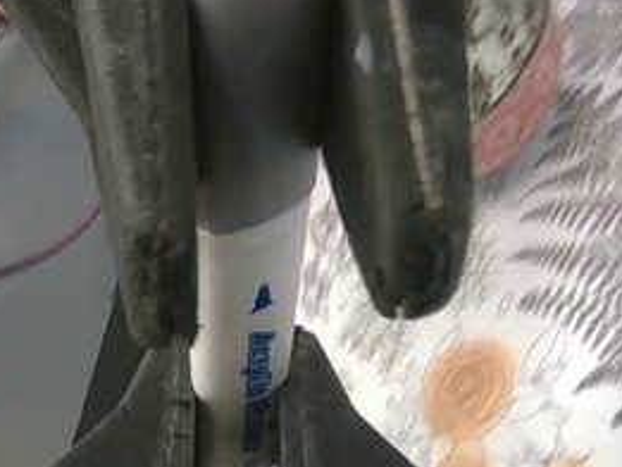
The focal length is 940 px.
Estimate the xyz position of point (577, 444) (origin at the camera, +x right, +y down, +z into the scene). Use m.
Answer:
(0.088, 0.070, 0.315)

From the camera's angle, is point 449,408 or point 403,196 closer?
point 403,196

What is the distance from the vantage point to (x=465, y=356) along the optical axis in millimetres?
365

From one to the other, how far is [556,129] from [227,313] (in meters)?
0.32

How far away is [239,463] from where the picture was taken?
120 millimetres

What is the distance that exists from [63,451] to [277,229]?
0.47m

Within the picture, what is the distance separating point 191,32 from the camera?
0.07 meters

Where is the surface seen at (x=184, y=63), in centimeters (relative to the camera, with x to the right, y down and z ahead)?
(-0.9, -1.2, 6.5)

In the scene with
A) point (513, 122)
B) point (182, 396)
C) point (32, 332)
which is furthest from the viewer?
point (32, 332)

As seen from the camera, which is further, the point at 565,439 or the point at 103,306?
the point at 103,306

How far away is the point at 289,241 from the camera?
0.09 metres

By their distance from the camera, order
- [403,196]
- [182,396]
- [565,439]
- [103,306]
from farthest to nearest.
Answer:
[103,306]
[565,439]
[182,396]
[403,196]

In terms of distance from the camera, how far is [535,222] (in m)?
0.38

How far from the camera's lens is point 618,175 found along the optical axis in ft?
1.18

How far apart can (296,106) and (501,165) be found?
30.7 centimetres

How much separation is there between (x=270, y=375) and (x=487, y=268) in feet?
0.92

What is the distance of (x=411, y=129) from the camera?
6.5 centimetres

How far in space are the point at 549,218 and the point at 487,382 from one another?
0.07 metres

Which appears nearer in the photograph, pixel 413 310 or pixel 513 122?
pixel 413 310

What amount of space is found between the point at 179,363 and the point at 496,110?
24.4 cm

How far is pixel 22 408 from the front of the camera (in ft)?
1.86

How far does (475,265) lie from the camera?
0.38 meters

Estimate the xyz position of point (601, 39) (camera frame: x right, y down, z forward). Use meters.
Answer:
(0.123, -0.082, 0.403)
